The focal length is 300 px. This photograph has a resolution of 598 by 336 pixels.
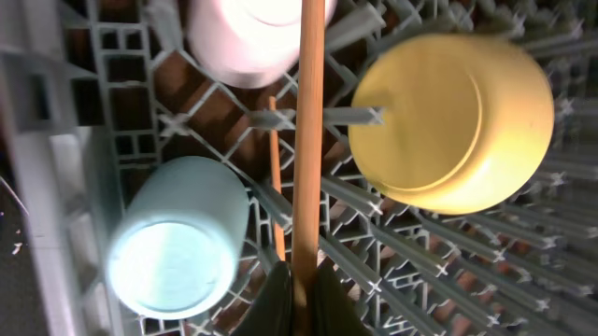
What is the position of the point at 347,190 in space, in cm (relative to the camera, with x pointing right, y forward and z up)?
(3.4, 20.4, -1.6)

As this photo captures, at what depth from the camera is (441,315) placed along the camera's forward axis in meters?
0.323

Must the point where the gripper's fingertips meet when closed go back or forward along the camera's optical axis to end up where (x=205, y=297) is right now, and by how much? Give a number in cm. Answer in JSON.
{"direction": "forward", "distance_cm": 4.4}

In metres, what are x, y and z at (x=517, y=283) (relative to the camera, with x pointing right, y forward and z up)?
(0.195, 0.265, -0.102)

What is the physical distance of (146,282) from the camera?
13.1 cm

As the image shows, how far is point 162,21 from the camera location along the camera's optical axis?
5.70 inches

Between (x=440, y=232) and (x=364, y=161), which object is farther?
(x=440, y=232)

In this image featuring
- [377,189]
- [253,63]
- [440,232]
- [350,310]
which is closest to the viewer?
[350,310]

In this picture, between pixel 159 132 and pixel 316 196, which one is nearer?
pixel 316 196

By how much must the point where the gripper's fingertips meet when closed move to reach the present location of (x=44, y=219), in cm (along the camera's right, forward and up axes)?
(-10.1, 2.6, 1.4)

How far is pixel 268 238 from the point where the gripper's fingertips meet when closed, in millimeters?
150

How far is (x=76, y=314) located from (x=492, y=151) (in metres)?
0.208

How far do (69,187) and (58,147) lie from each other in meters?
0.020

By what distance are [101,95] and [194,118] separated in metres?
0.060

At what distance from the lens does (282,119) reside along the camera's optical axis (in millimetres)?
153

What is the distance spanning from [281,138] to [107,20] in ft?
0.455

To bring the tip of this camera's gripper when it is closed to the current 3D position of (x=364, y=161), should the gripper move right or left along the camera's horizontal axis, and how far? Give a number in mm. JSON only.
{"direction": "right", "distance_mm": 45}

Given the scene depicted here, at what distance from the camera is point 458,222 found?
0.303 meters

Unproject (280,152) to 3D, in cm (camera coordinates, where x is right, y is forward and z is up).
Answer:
(-1.2, 23.5, 1.1)

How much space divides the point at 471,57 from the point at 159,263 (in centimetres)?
17.8

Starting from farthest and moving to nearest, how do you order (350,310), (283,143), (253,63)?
(283,143) > (253,63) > (350,310)

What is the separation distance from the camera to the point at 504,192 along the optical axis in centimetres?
16.7

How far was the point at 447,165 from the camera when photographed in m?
0.159

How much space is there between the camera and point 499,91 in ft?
0.478

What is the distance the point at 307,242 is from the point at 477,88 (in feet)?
0.399

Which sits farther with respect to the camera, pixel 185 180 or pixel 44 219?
pixel 185 180

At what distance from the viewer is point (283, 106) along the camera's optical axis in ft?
0.787
